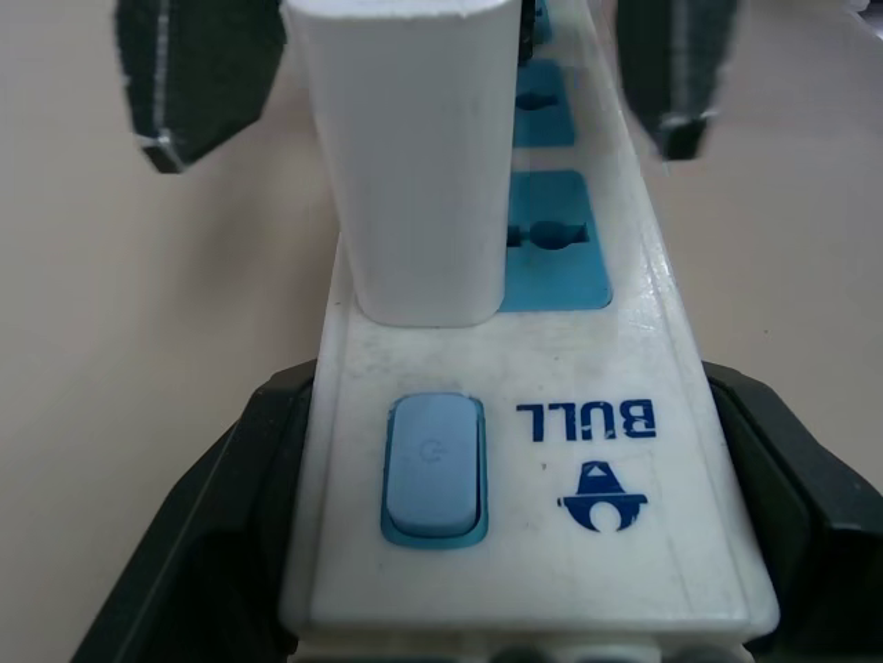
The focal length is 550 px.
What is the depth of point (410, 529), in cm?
6.4
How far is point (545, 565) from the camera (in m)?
0.06
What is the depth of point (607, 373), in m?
0.08
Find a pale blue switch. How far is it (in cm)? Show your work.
Position in the image: (435, 468)
Endpoints: (434, 392), (434, 547)
Span in the image = 547 - 392 = 155 px
Real span ≈ 1.9 cm
Depth = focal length · real span / span in the image = 550 · 1.9 / 155 = 6.7 cm
